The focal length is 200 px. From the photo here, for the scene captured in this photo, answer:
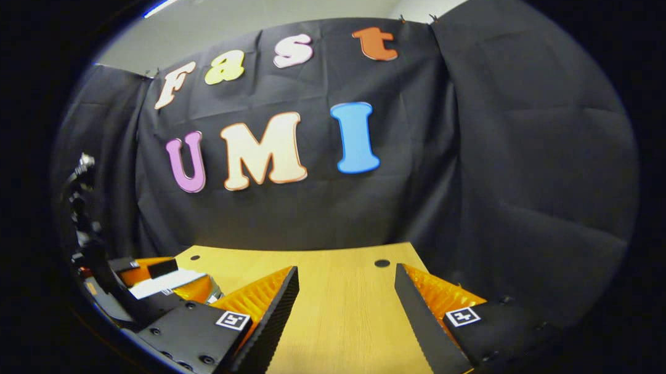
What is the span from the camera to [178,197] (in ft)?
2.84

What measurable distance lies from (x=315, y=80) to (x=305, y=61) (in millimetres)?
155

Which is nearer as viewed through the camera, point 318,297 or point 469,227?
point 318,297

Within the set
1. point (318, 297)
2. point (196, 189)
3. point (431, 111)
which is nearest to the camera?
point (318, 297)

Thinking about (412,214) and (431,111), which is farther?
(412,214)

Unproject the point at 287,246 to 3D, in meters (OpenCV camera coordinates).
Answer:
(-0.218, 0.316, 0.875)

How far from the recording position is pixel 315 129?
0.80 metres

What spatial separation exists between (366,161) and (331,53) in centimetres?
63.8

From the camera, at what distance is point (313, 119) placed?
79.4cm

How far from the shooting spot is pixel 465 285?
2.424 ft

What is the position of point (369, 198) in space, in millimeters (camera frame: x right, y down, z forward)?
(154, 58, 826)

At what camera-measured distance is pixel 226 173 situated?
2.731 ft

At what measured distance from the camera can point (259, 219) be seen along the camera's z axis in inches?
33.78

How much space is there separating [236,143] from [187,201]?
1.559 ft

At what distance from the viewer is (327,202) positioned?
840 mm

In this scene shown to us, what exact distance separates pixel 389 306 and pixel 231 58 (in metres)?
1.45

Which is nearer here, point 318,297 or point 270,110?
point 318,297

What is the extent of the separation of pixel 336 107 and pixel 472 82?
24.64 inches

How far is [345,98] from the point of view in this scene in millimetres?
772

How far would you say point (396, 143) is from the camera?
31.05 inches

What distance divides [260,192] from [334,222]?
14.34 inches

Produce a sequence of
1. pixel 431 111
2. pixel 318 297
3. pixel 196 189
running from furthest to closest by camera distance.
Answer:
pixel 196 189
pixel 431 111
pixel 318 297

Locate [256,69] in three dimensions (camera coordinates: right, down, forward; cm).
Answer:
(-40.2, -67.9, 78.2)
